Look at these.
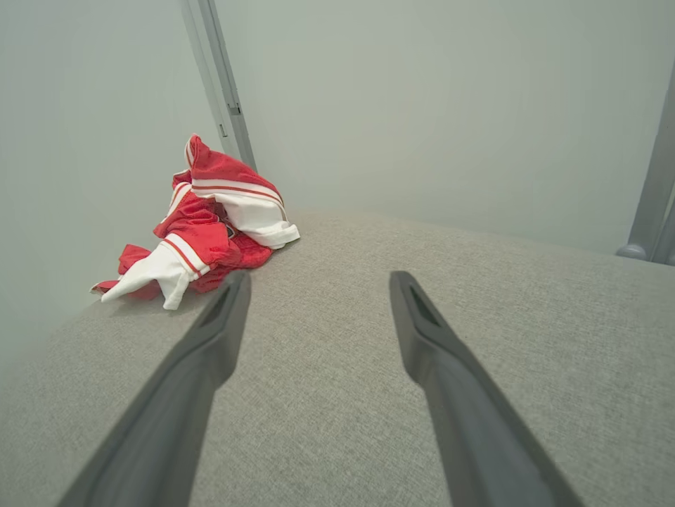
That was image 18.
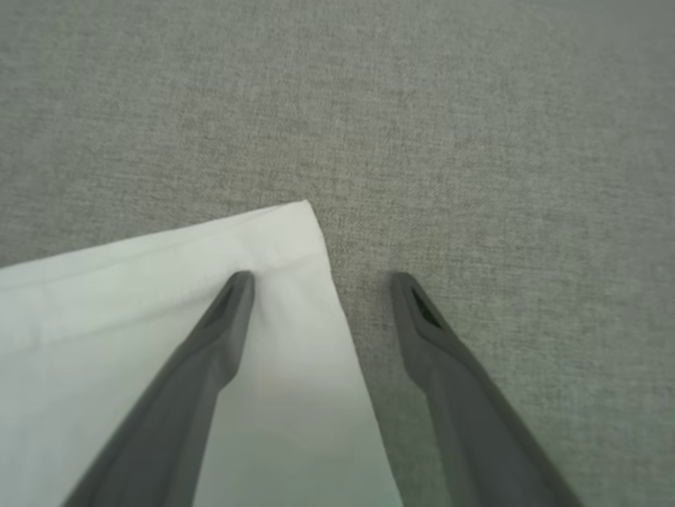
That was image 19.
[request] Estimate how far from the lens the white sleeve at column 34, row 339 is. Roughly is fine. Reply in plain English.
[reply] Approximately 82 mm.
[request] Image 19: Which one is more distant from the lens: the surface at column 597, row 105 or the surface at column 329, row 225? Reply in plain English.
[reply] The surface at column 597, row 105 is further.
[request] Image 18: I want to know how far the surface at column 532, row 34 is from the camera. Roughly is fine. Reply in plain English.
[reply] 531 mm from the camera.
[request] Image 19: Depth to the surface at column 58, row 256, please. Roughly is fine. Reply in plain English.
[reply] Depth: 87 mm.
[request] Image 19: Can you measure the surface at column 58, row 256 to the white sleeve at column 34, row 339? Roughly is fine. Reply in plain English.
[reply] That's roughly 22 mm.
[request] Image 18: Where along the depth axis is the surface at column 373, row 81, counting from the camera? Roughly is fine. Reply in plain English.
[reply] Estimated at 718 mm.
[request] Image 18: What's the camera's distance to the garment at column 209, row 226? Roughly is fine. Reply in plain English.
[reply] 375 mm or so.
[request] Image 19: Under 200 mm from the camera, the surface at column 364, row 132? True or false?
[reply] True
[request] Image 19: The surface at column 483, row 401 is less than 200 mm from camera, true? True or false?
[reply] True
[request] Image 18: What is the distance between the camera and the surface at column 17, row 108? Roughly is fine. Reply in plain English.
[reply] The surface at column 17, row 108 sits about 612 mm away.
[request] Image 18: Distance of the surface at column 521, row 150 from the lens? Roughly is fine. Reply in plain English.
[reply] About 616 mm from the camera.
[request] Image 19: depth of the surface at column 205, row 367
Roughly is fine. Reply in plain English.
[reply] I'd say 70 mm.
